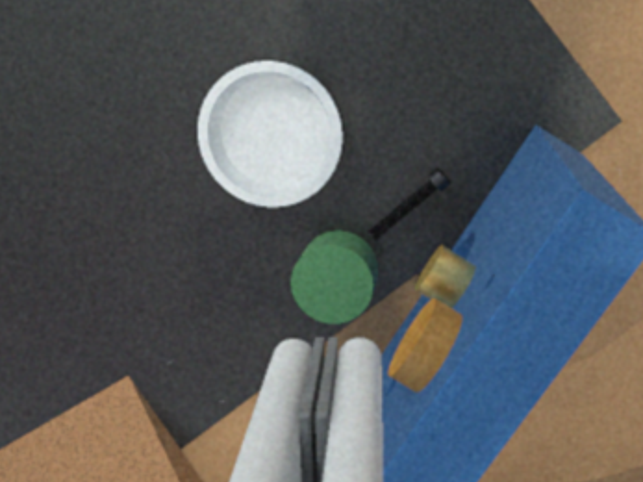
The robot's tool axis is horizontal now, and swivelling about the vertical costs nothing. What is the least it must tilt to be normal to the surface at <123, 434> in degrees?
73
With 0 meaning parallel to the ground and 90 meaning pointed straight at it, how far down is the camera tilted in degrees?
71
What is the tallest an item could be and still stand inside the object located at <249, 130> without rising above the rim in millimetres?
10
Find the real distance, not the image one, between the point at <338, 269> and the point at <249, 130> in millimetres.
71
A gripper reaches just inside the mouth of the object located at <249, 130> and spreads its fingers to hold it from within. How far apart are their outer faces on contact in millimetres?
53
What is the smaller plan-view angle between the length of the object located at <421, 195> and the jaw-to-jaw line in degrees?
40
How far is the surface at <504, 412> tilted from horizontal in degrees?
0
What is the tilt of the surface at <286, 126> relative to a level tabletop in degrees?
0
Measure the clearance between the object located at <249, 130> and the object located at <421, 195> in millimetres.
29
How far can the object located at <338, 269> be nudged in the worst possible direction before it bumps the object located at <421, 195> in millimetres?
5
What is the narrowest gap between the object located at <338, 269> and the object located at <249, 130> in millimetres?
19
